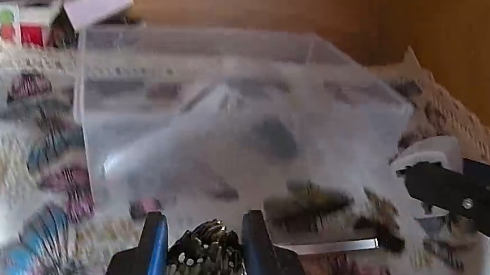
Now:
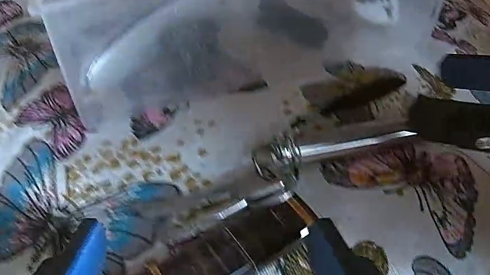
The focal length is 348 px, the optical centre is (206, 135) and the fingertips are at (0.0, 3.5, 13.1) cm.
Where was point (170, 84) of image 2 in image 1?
[163, 183]
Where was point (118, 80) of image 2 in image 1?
[126, 174]
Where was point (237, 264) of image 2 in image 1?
out of view
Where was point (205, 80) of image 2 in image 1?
[191, 184]
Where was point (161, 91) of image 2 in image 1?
[156, 188]
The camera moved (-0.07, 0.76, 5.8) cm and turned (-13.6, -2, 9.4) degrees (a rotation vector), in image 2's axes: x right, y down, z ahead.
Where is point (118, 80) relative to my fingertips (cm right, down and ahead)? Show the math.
Same point in image 1: (126, 174)
Lens distortion: too large to triangulate
Estimated depth ≈ 15.9 cm
Right of the camera = (x - centre x) × depth / focal length = (118 - 206) × 15.9 / 348 = -4.0 cm
Down from the camera = (y - centre y) × depth / focal length = (80 - 135) × 15.9 / 348 = -2.5 cm
Offset = (right, down, depth) - fingertips = (-4.0, -2.5, 15.9) - (0.0, 3.5, 13.1) = (-4.0, -6.0, 2.8) cm
Is that point where the fingertips would close? no
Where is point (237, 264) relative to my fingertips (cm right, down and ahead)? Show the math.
Same point in image 1: out of view, so can't triangulate
Estimated depth ≈ 11.6 cm
Right of the camera ≈ 1.1 cm
Down from the camera ≈ 4.5 cm
Offset = (right, down, depth) - fingertips = (1.1, 4.5, 11.6) - (0.0, 3.5, 13.1) = (1.1, 1.0, -1.5) cm
Is that point where the fingertips would close? yes
